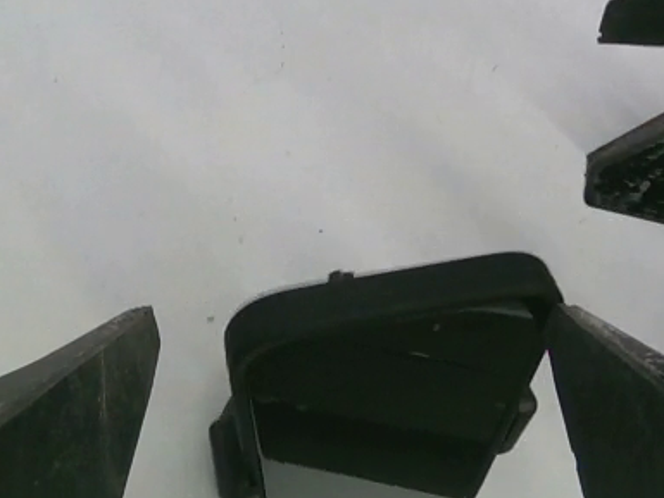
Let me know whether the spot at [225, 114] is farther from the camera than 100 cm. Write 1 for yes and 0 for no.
0
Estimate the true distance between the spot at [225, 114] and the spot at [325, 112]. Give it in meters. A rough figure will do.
~0.07 m
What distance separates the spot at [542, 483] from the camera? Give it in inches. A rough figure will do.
15 in or so.
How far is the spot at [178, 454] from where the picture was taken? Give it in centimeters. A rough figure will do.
I'd say 37 cm.
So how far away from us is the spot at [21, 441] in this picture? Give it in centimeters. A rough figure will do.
The camera is 9 cm from the spot at [21, 441].
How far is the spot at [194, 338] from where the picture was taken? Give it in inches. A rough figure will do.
I'd estimate 16 in.
